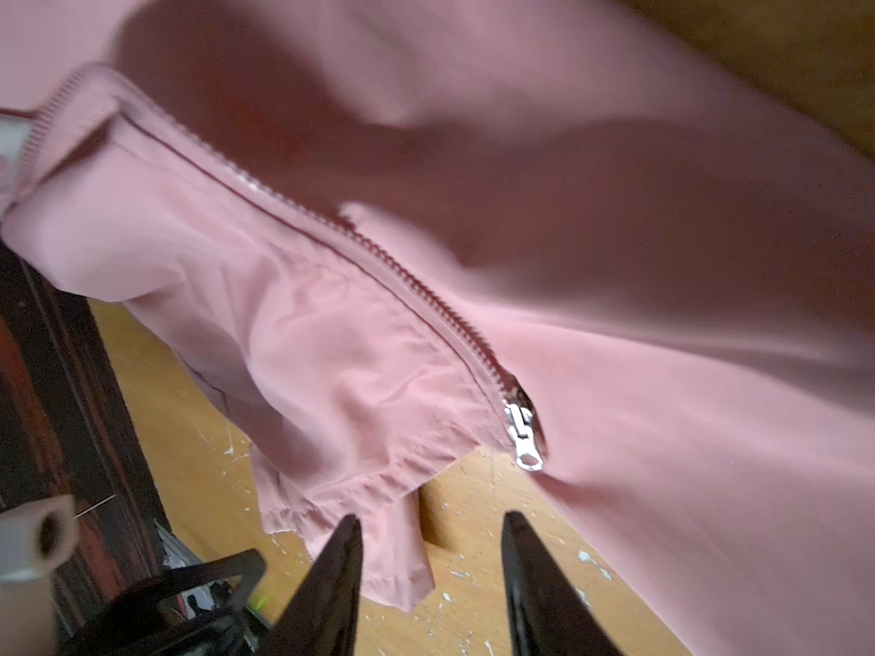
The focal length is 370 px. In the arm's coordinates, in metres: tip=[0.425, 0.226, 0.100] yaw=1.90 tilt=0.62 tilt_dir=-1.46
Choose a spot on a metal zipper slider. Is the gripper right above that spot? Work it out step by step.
Metal zipper slider: pixel (520, 431)
Spot straight below the gripper: (519, 407)
Error right in the picture ~ 0.001 m
Error up in the picture ~ -0.010 m
Picture right, in the arm's axes = (cos(yaw), sin(yaw)) = (cos(1.90), sin(1.90)) = (-0.323, 0.946)
Picture up, in the arm's axes = (-sin(yaw), cos(yaw)) = (-0.946, -0.323)
Move = error right * picture right + error up * picture up = 0.001 * (-0.323, 0.946) + (-0.010) * (-0.946, -0.323) = (0.009, 0.004) m
New position = tip + move = (0.425, 0.226) + (0.009, 0.004) = (0.434, 0.230) m
Distance to move = sqrt(0.009**2 + 0.004**2) = 0.010 m
Lined up (within 0.02 m)? 0.010 < 0.02, so yes
